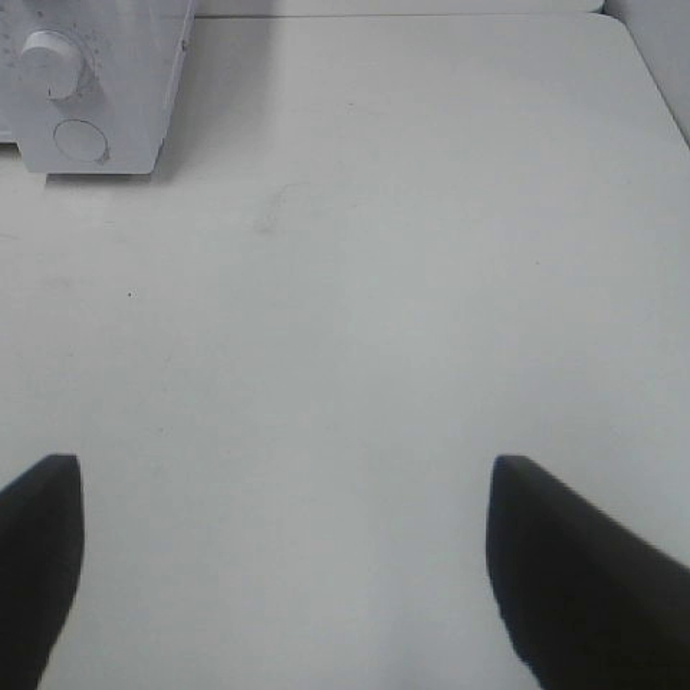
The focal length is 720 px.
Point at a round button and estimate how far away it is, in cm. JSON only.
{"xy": [52, 63], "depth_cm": 43.3}
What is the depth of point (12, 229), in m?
0.51
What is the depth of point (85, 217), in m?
0.51
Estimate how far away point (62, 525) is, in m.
0.11
